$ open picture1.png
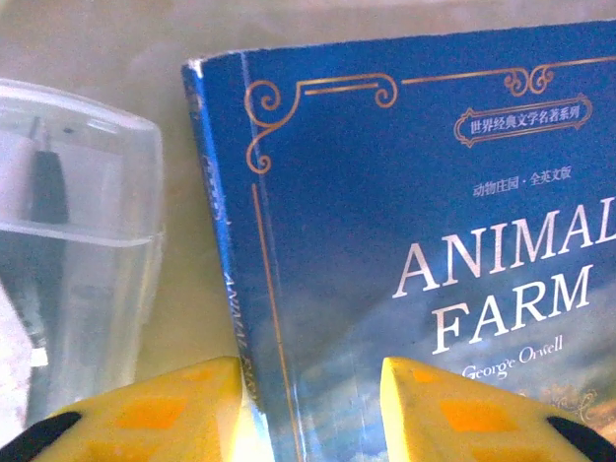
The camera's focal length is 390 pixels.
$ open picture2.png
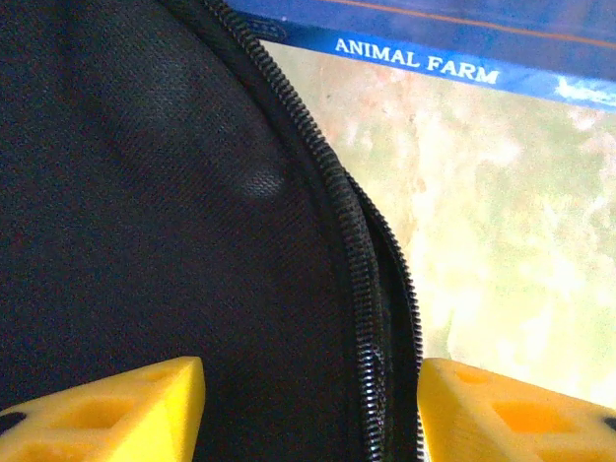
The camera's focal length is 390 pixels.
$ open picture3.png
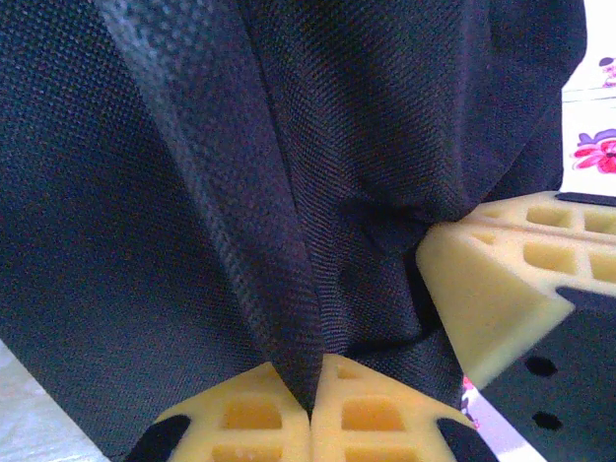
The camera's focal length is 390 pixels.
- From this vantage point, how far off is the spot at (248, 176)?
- 2.3 inches
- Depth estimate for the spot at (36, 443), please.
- 5.1 inches
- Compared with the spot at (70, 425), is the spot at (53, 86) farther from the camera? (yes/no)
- no
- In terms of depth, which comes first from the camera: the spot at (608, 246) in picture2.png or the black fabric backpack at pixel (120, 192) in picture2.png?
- the black fabric backpack at pixel (120, 192) in picture2.png
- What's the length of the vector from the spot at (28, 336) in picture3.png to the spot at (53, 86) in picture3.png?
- 2.7 inches
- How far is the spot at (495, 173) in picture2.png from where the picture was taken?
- 7.5 inches
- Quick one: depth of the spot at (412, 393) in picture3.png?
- 2.8 inches
